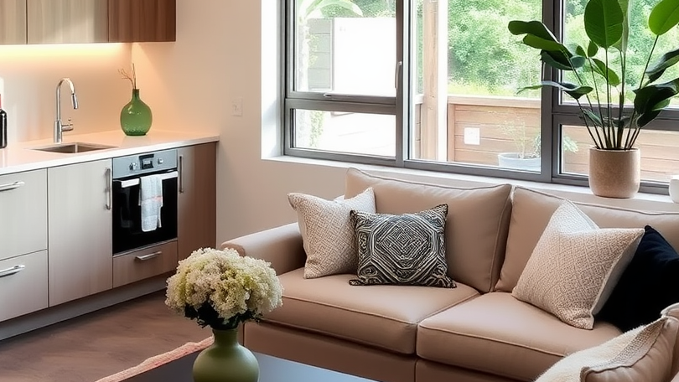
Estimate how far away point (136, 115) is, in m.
5.707
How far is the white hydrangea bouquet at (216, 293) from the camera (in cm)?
263.9
